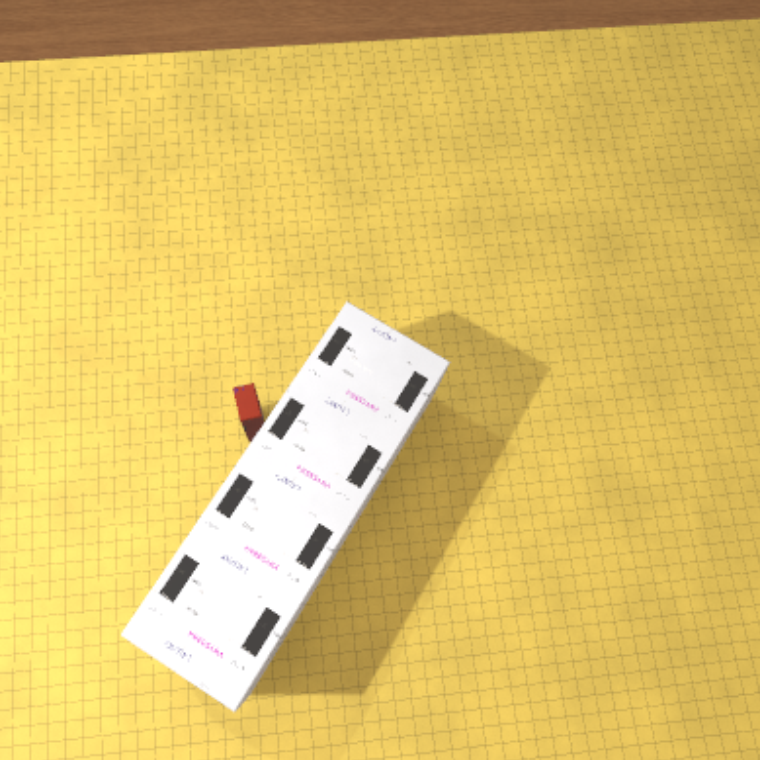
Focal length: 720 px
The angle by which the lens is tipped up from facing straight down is 19°.
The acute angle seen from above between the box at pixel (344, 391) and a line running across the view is 59°.
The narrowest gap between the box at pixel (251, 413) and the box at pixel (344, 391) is 9 millimetres.
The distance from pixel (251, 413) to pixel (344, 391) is 66 millimetres.
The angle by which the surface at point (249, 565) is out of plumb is 90°.
